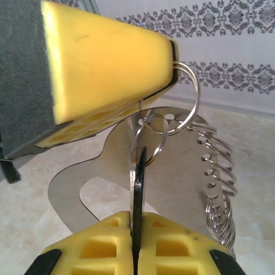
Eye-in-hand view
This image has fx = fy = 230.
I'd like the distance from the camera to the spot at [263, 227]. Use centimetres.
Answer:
Roughly 32.6 cm from the viewpoint.
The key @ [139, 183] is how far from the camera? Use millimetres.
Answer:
Its depth is about 62 mm.
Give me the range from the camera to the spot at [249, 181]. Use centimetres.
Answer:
39.0 cm from the camera.
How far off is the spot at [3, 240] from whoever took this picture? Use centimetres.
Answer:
The spot at [3, 240] sits about 45.5 cm away.
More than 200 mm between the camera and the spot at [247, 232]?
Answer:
Yes
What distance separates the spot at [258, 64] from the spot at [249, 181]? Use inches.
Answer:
I'd say 10.1 in.
